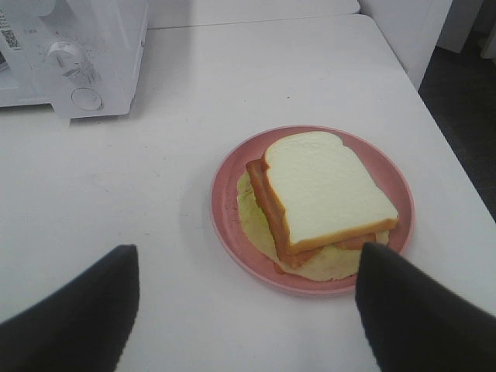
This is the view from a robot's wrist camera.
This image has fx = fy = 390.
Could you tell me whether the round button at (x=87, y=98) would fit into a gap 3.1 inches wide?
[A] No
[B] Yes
[B] Yes
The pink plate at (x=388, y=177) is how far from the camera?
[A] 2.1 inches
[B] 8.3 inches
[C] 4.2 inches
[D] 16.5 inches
[D] 16.5 inches
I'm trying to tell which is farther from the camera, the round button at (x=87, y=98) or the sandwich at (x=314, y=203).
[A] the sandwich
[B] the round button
[B] the round button
